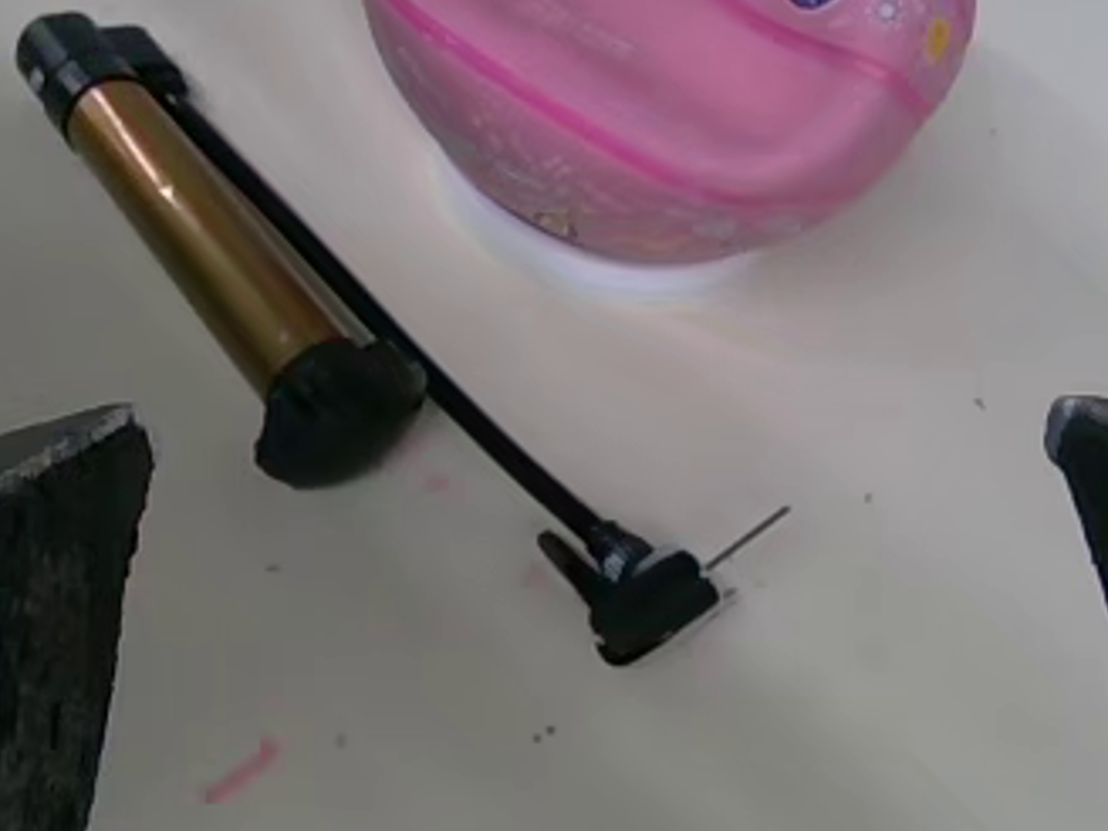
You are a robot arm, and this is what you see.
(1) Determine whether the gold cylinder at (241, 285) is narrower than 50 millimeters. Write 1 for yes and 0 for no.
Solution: 1
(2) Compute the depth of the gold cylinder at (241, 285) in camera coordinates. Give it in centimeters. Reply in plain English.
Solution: The gold cylinder at (241, 285) has a depth from the camera of 35.1 centimeters.
